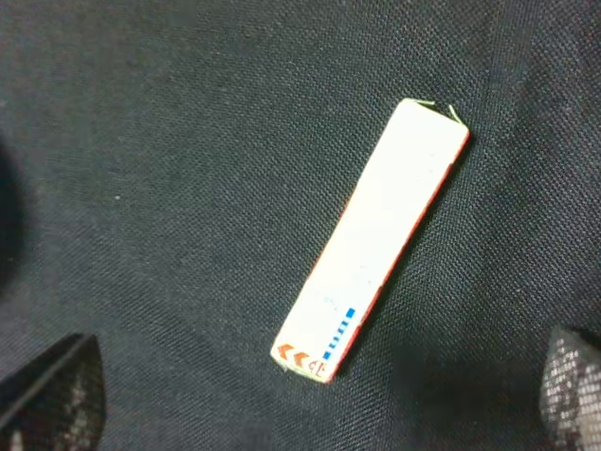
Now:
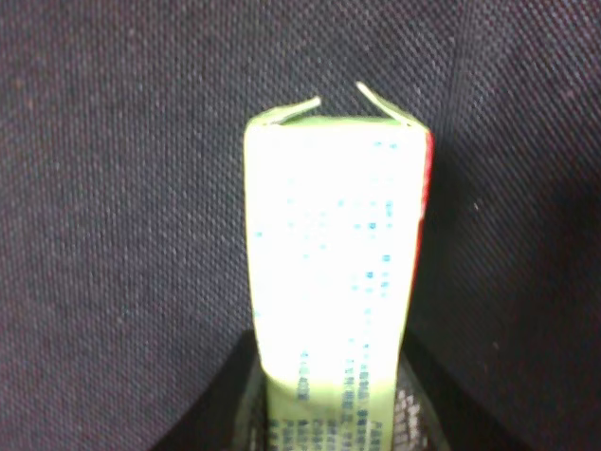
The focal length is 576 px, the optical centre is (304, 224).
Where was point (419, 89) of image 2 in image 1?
[464, 101]
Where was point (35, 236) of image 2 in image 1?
[219, 182]
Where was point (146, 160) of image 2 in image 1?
[289, 139]
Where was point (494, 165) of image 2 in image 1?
[514, 154]
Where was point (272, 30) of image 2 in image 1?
[373, 62]
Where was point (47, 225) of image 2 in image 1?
[227, 175]
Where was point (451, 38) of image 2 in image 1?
[487, 70]
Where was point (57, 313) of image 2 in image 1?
[224, 233]
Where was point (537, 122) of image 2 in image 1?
[545, 126]
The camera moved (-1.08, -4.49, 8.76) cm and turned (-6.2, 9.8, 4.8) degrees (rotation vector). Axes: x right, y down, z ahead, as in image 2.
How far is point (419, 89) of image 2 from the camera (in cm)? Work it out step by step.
Same point in image 1: (464, 101)
Lens distortion: small
Corrected for the turn = (464, 101) rotated by (6.2, -9.8, -4.8) degrees = (352, 30)
Disparity in x = 352 - 419 = -67 px
Pixels from centre = 352 - 304 = 48 px
Depth = (focal length * move right - pixels from centre * move ahead) / disparity = (576 * (-1.08) - 48 * 8.76) / (-67) = (-622.08 - 420.48) / (-67) = -1042.56 / (-67) = 15.6 cm
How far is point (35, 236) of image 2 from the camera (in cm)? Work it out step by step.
Same point in image 1: (219, 182)
Lens distortion: small
Corrected for the turn = (219, 182) rotated by (6.2, -9.8, -4.8) degrees = (107, 127)
Disparity in y = 127 - 236 = -109 px
Pixels from centre = 127 - 224 = -97 px
Depth = (focal length * move down - pixels from centre * move ahead) / disparity = (576 * (-4.49) - (-97) * 8.76) / (-109) = (-2586.24 - (-849.72)) / (-109) = -1736.52 / (-109) = 15.9 cm
